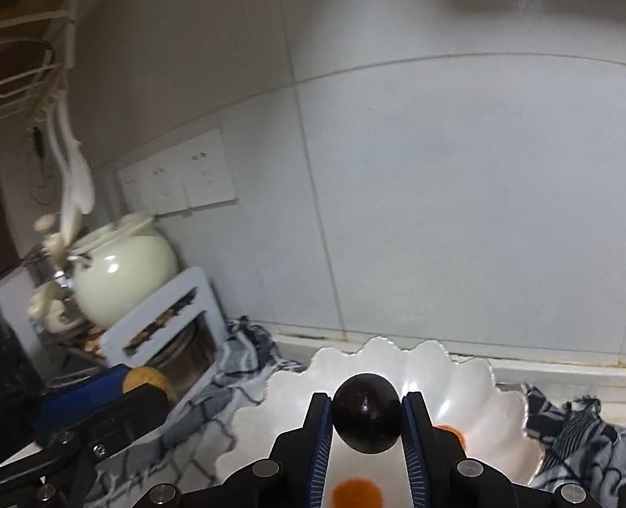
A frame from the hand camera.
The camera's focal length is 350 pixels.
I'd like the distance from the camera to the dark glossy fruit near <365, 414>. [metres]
0.103 meters
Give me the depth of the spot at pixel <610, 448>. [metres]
0.185 meters
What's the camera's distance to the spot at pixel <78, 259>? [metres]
0.367 meters
